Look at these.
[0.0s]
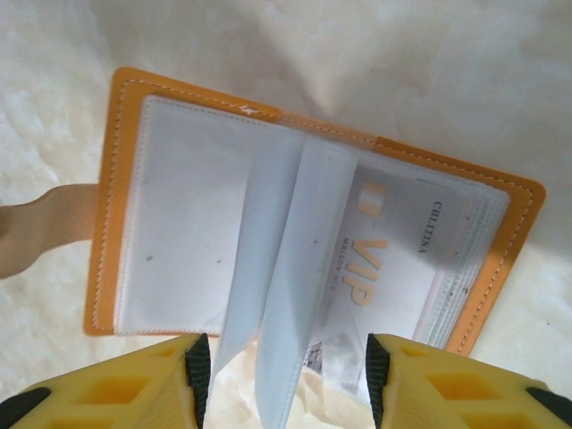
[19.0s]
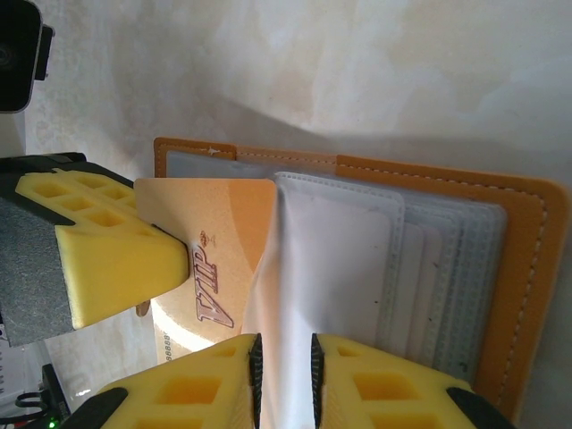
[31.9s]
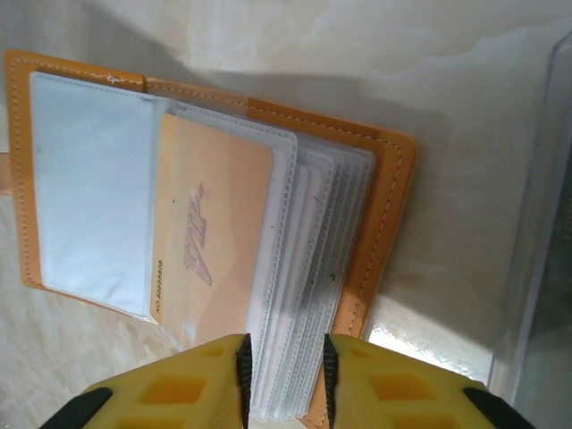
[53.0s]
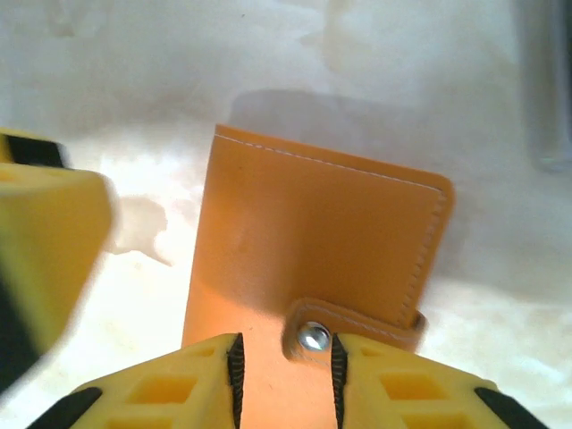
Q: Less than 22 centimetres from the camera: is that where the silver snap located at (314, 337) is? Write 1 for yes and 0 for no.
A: 1
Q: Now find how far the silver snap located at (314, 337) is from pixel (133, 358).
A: 10.0 centimetres.
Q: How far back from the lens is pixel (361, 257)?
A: 9.7 centimetres.
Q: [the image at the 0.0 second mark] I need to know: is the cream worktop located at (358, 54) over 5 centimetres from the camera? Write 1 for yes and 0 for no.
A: 1
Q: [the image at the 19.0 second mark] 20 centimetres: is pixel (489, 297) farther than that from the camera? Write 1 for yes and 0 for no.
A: 0
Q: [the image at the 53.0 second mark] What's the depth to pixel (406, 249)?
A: 9.4 centimetres.
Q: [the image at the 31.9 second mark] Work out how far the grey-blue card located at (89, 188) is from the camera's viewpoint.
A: 14.1 centimetres.
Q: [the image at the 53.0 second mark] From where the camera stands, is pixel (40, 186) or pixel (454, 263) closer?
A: Pixel (40, 186).
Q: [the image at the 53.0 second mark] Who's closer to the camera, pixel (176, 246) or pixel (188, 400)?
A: Pixel (188, 400).
